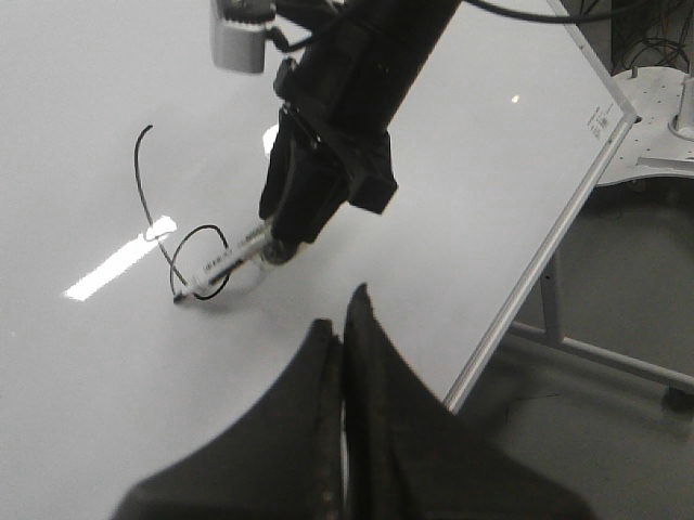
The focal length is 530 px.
**Question:** Distance between pixel (531, 228) and pixel (217, 466) please
[A] 55.6 cm
[B] 372.0 cm
[C] 197.4 cm
[D] 104.7 cm
**Answer:** [A] 55.6 cm

**Question:** Camera-to-pixel (531, 228) range?
[A] 18.3 cm
[B] 57.6 cm
[C] 32.5 cm
**Answer:** [B] 57.6 cm

**Question:** How far away does pixel (4, 343) sit from the point where this was shot?
[A] 118.8 cm
[B] 61.9 cm
[C] 16.8 cm
[D] 32.2 cm
**Answer:** [D] 32.2 cm

